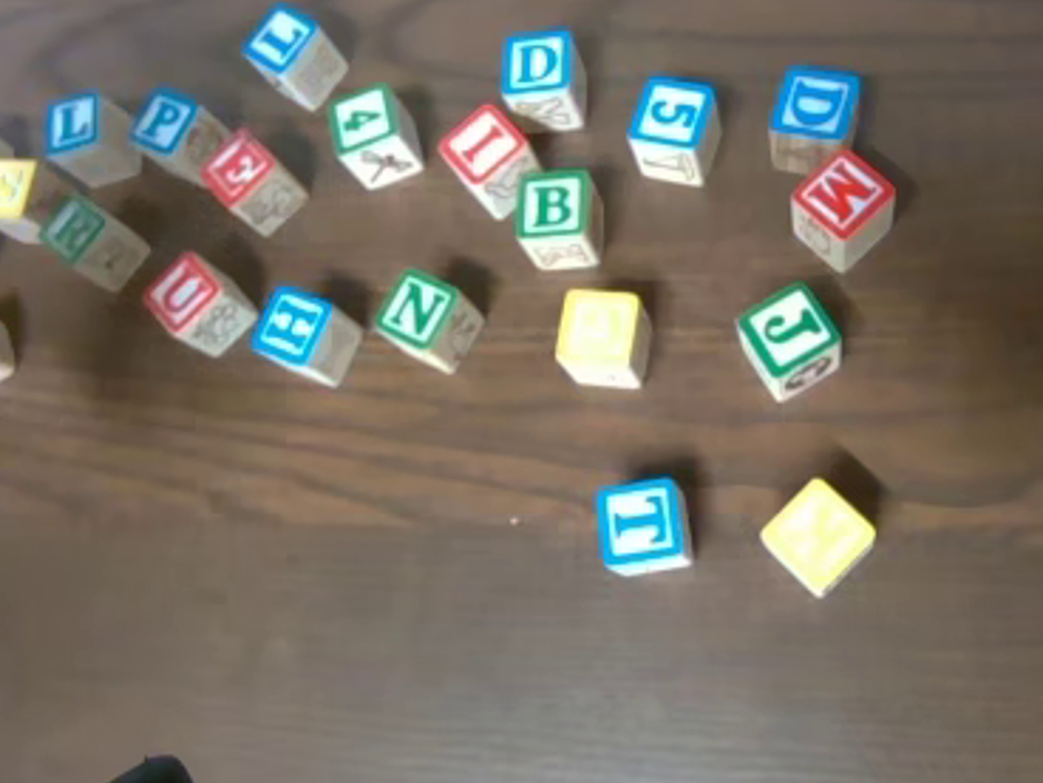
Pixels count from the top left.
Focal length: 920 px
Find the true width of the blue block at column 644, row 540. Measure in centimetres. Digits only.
3.4
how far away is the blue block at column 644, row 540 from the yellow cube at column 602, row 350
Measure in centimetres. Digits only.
7.8
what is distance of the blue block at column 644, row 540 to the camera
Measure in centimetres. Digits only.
34.1
